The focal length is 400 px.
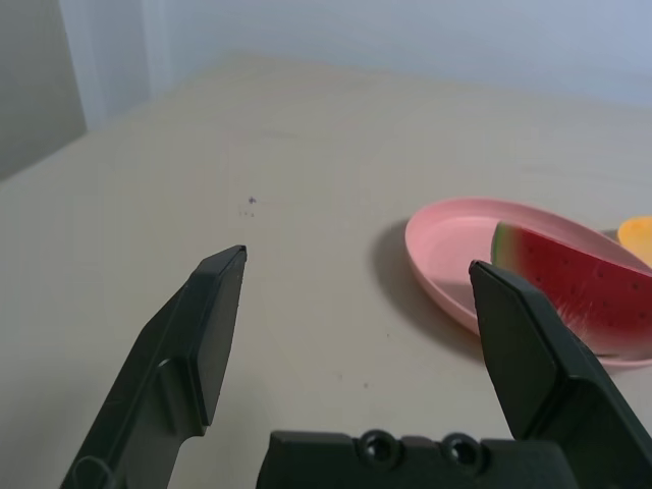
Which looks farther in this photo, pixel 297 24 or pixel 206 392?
pixel 297 24

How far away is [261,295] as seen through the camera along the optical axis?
0.253 m

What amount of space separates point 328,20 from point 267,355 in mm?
629

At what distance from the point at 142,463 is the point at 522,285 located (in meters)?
0.094

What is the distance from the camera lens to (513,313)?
0.323ft

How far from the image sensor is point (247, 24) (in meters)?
0.686

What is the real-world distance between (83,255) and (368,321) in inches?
7.74

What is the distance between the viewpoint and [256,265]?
0.900ft

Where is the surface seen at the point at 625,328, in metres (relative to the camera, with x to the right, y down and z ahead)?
(0.165, 0.045, 0.217)

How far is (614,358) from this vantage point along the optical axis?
220mm

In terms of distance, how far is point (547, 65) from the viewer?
0.668 metres

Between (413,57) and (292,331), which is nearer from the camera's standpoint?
(292,331)

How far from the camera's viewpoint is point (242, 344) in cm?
22.3

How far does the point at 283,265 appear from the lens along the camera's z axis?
27.6cm

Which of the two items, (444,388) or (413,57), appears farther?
(413,57)

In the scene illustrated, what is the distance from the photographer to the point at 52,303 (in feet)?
0.776

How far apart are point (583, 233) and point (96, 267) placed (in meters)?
0.352

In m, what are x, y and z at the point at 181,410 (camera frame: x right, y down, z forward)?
(-0.030, 0.034, 0.084)

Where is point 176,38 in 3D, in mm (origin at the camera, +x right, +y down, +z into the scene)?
(-263, -371, 709)

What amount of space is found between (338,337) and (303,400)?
0.045m

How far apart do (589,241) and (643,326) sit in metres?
0.102

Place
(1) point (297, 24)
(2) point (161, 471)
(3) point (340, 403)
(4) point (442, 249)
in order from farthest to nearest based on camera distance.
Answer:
(1) point (297, 24) > (4) point (442, 249) > (3) point (340, 403) > (2) point (161, 471)

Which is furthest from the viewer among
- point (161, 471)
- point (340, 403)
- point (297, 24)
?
point (297, 24)
